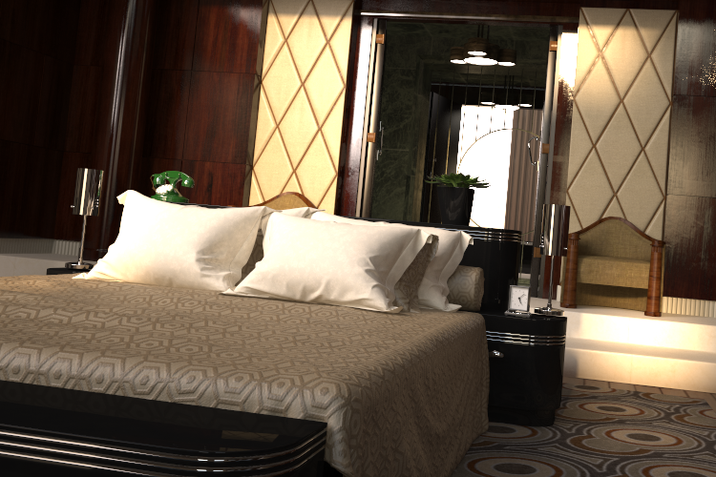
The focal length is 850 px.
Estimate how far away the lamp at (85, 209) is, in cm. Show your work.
Edge pixels: (90, 168), (78, 270)
Actual span ≈ 40.1 cm
Span in pixels = √((90 - 78)² + (270 - 168)²) = 103 px
Depth = focal length × actual span / span in pixels = 850 × 40.1 / 103 = 330.9 cm
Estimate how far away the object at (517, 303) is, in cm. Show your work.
Edge pixels: (517, 285), (517, 316)
Actual span ≈ 10.7 cm
Span in pixels = 316 - 285 = 31 px
Depth = focal length × actual span / span in pixels = 850 × 10.7 / 31 = 293.4 cm
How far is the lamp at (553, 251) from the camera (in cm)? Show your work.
Edge pixels: (558, 204), (548, 315)
Actual span ≈ 39.5 cm
Span in pixels = √((558 - 548)² + (315 - 204)²) = 111 px
Depth = focal length × actual span / span in pixels = 850 × 39.5 / 111 = 302.5 cm
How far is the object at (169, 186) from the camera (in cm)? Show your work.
Edge pixels: (152, 184), (194, 184)
Actual span ≈ 17.7 cm
Span in pixels = 194 - 152 = 42 px
Depth = focal length × actual span / span in pixels = 850 × 17.7 / 42 = 358.2 cm
